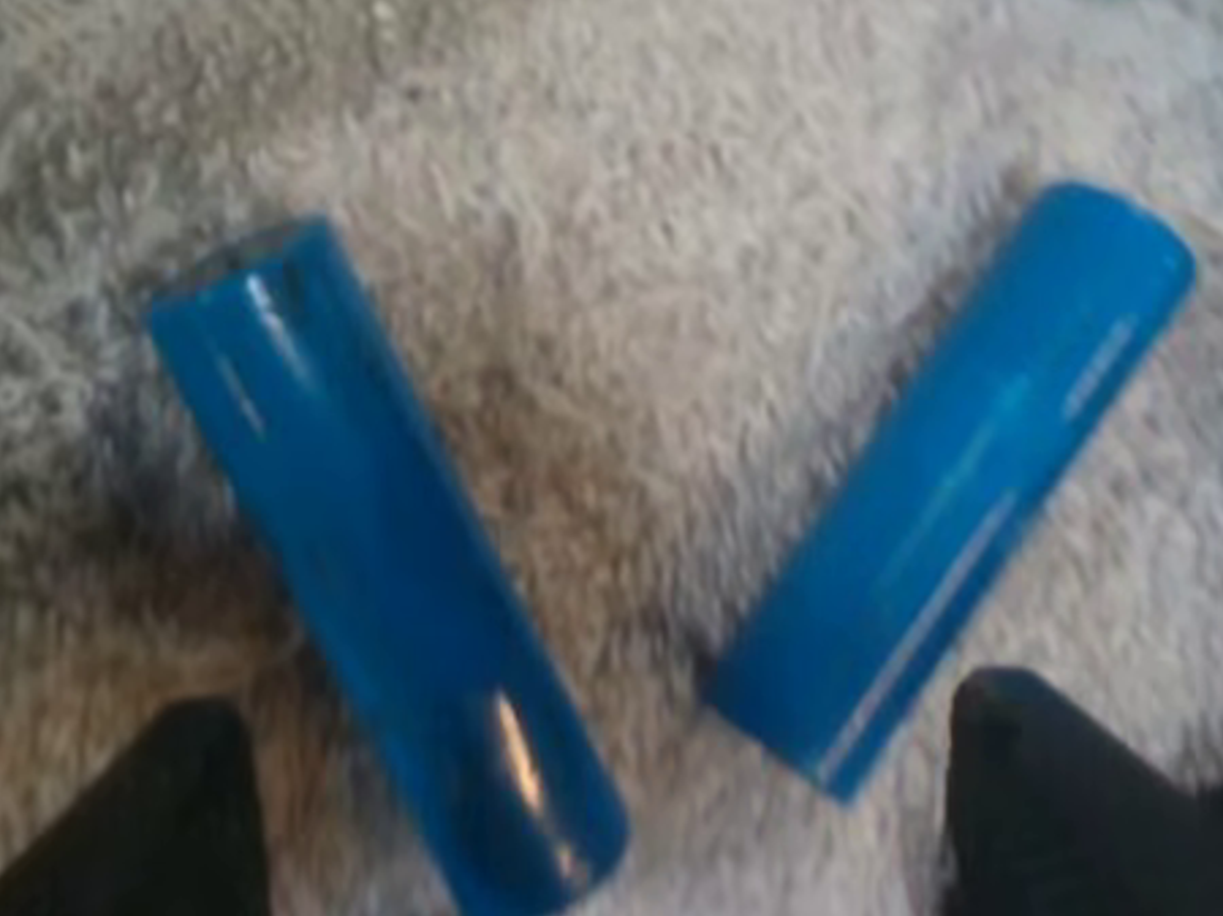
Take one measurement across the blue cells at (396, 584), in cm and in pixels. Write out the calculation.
Real size ≈ 1.7 cm
Edges: (308, 630), (484, 539)
Size in the image = √((484 - 308)² + (630 - 539)²) = 198 px
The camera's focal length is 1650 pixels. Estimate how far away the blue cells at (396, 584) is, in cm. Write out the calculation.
Distance = focal length · real size / size in the image = 1650 · 1.7 / 198 = 14.2 cm
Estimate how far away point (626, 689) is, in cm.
16.6
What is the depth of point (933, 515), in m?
0.160
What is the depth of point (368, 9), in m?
0.151
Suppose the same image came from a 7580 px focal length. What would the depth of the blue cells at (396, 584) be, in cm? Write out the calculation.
Distance = focal length · real size / size in the image = 7580 · 1.7 / 198 = 65.1 cm
